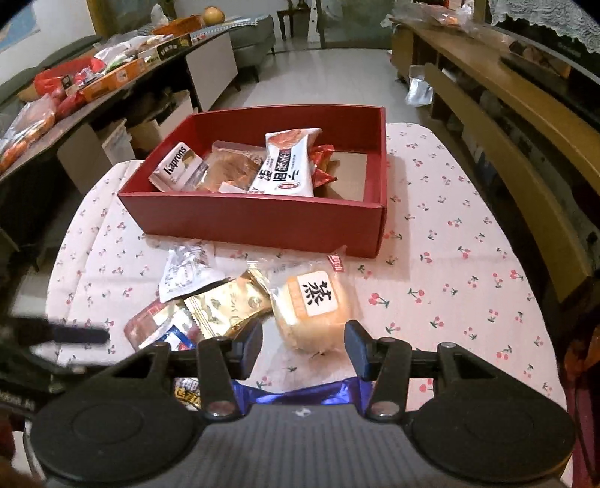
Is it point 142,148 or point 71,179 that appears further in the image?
point 142,148

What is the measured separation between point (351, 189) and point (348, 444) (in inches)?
11.91

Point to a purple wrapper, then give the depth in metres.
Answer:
(300, 394), 0.190 metres

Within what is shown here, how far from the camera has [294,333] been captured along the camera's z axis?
0.19m

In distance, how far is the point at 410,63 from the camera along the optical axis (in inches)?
36.01

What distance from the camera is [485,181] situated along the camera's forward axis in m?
0.52

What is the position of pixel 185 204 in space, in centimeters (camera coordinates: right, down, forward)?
(-11.4, -5.5, 24.9)

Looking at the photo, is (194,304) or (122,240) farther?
(122,240)

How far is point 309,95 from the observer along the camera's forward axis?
3.942 ft

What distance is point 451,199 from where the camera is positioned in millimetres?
299

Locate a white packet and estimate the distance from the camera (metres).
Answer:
(188, 270), 0.250 metres

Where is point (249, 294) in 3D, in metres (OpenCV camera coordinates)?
(-0.047, 0.029, 0.243)

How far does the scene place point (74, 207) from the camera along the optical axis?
451mm

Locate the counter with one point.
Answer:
[450, 263]

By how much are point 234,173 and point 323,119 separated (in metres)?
0.14

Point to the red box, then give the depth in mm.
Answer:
(263, 222), 246 mm

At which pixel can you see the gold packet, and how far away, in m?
(229,304), 0.232 m

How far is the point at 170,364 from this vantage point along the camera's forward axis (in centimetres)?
7.7

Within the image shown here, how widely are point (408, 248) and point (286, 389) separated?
0.573 feet

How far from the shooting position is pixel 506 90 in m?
0.26

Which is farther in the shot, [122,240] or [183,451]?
[122,240]

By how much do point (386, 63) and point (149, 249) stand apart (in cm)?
201.4

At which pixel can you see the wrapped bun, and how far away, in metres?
(315, 308), 0.195 metres
